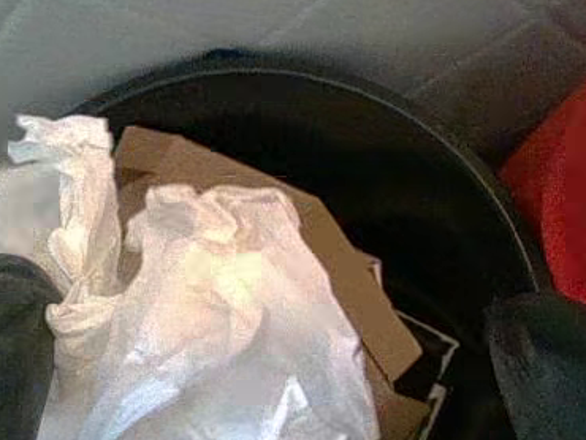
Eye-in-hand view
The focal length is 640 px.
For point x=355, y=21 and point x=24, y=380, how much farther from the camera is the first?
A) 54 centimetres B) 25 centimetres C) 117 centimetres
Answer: B) 25 centimetres
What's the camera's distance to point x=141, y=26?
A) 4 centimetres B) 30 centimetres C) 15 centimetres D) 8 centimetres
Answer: B) 30 centimetres
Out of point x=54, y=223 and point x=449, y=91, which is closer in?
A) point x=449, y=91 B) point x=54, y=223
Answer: B) point x=54, y=223
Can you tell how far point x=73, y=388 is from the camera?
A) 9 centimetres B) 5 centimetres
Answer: A) 9 centimetres
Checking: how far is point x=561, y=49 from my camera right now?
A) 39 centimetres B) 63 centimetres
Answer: A) 39 centimetres
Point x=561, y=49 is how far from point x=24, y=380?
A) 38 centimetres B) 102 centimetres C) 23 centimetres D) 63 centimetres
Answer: A) 38 centimetres
